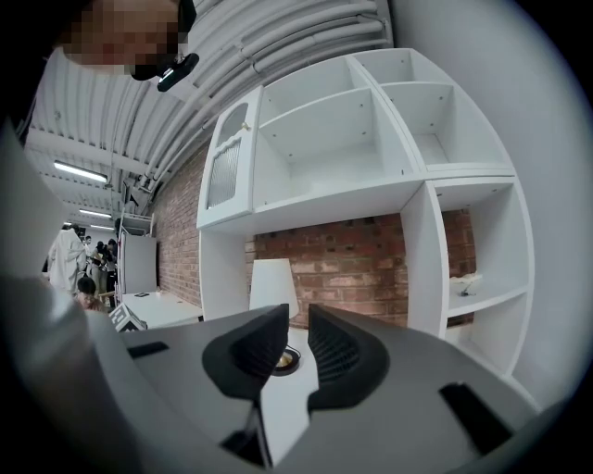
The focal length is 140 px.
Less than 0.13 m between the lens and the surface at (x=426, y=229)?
No.
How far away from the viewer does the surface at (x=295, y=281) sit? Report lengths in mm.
636 mm.
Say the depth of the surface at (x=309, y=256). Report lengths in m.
0.619 m.
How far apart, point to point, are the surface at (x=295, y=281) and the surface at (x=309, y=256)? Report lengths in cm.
14.0 cm.
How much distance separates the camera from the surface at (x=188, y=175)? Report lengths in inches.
55.0 in.
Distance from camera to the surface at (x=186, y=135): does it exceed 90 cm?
Yes.
